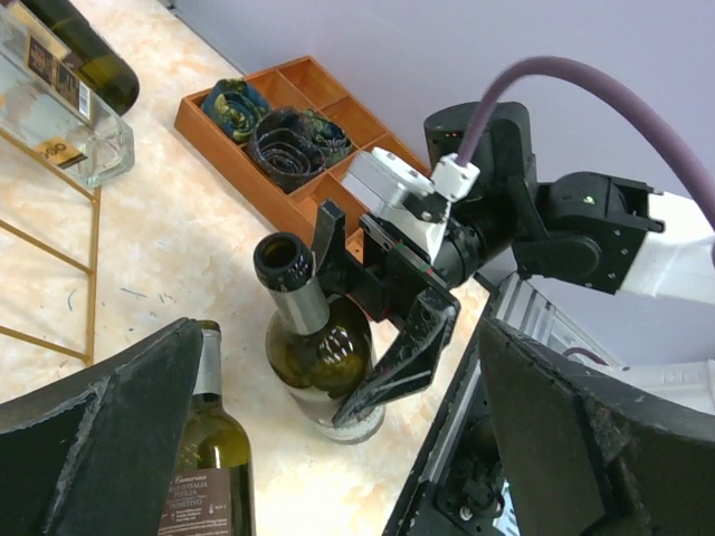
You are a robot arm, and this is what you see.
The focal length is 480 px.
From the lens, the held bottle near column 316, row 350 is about 11.8 inches away.
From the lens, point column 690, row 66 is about 21.2 inches away.
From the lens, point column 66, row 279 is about 17.0 inches away.
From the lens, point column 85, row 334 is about 16.4 inches away.
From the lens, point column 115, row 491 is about 3.7 inches away.
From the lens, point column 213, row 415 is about 15.0 inches away.
